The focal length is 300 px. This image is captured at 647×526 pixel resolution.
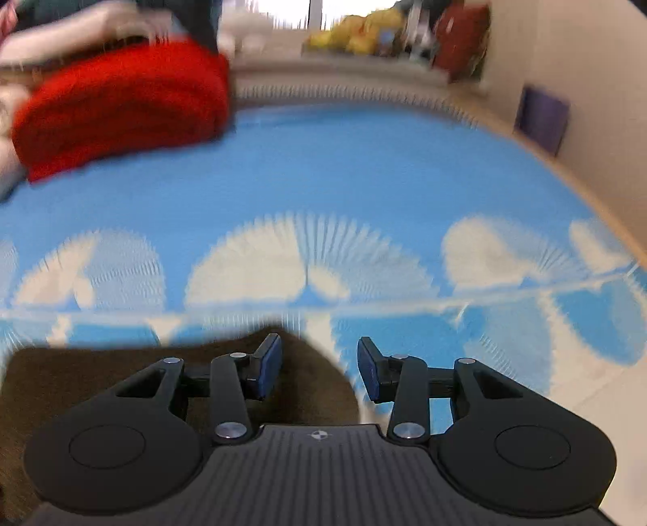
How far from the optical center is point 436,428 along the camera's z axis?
0.202 meters

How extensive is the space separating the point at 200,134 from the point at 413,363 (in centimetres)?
69.7

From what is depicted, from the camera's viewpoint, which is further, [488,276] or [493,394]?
[488,276]

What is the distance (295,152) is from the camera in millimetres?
602

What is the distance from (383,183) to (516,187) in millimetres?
340

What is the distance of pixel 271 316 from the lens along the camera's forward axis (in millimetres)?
309

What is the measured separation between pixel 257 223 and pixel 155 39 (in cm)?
64.3

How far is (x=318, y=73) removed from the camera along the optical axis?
96.9 centimetres

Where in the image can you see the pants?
(121,376)

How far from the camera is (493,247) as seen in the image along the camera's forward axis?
16.15 inches

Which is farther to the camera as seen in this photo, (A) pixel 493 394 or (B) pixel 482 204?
(B) pixel 482 204

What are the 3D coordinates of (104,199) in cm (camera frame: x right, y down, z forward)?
(-43.3, -14.2, 46.5)

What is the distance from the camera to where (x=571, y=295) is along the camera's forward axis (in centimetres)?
34.1

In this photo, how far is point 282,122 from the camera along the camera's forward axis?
0.750m

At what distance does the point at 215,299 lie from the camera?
0.322 metres

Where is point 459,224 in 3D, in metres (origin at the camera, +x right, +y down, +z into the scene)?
(0.216, -0.077, 0.445)

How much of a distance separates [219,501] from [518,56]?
58.97 inches

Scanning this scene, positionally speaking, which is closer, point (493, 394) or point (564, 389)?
point (493, 394)
